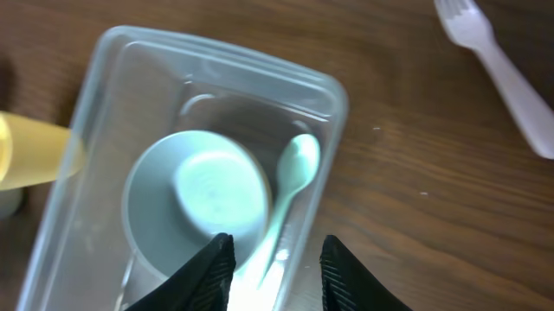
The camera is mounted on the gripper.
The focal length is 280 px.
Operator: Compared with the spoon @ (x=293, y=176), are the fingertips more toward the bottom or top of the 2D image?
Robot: Bottom
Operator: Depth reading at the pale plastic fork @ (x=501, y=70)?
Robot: 8.9 in
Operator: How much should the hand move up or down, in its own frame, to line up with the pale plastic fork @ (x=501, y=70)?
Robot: 1.6 in up
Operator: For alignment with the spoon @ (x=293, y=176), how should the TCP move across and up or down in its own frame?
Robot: 0.6 in right / 2.0 in down
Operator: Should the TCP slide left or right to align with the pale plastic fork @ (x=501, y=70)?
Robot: Right
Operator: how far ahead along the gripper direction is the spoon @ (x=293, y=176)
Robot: 5.9 in
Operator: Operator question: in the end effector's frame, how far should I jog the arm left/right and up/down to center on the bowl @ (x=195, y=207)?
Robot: 2.9 in left / 3.2 in down
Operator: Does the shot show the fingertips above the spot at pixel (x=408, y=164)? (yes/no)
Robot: No
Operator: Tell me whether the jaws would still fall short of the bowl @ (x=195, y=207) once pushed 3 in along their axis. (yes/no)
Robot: Yes
